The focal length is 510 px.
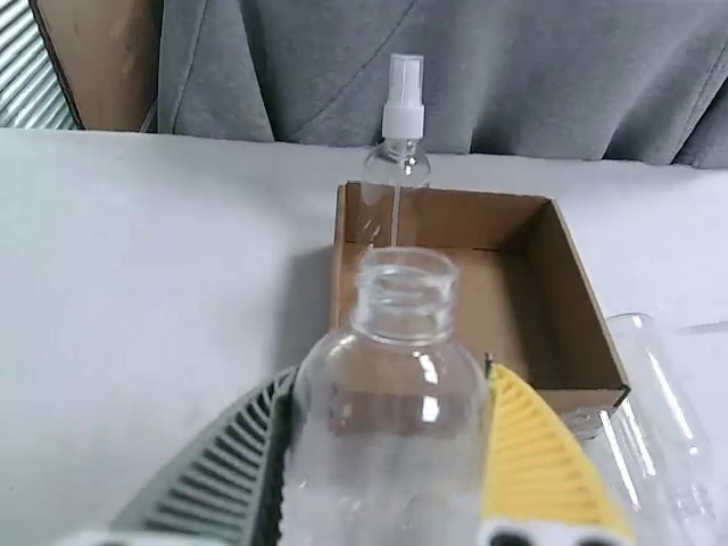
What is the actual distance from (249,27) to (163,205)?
0.641 feet

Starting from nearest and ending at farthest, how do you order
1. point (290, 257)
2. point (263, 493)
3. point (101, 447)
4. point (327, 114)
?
point (263, 493)
point (101, 447)
point (290, 257)
point (327, 114)

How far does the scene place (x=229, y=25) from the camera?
0.48m

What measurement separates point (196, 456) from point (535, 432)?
0.210 ft

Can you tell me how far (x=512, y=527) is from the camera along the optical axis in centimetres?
7.9

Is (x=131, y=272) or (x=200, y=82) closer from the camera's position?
(x=131, y=272)

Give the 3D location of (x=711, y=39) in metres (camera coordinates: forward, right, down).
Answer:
(0.498, 0.337, -0.231)

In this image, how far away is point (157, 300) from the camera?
36.4 centimetres

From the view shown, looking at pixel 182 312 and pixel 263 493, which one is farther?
pixel 182 312

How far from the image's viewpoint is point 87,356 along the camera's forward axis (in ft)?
1.09

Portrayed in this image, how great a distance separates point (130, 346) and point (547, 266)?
1.012 feet

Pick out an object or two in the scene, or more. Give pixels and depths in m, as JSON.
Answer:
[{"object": "bottle", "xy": [393, 387], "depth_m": 0.101}, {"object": "box", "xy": [489, 273], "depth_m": 0.424}]

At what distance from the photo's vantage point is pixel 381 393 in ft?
0.33

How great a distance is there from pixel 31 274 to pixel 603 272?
45.2cm

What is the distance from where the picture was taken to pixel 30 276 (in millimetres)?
375

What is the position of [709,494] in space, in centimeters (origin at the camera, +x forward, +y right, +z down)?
(30.4, 20.4, 13.0)

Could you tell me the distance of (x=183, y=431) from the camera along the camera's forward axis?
30.0cm

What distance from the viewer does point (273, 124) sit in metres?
0.56
